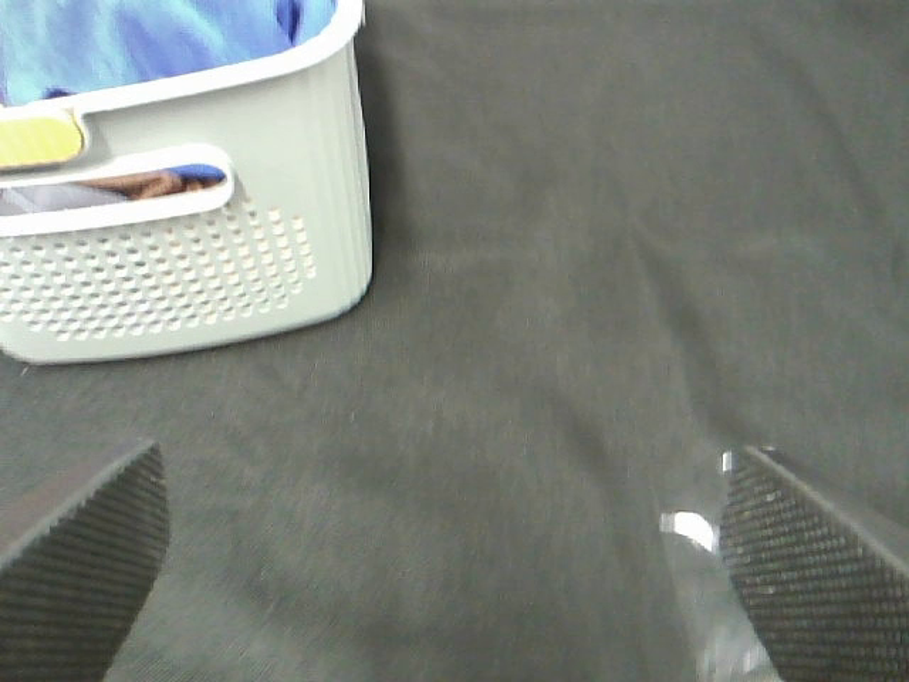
What is the Euclidean distance from the gripper fingertips to the pale grey-white perforated basket at pixel (200, 270)? Reply in plain English.
Approximately 28.9 centimeters.
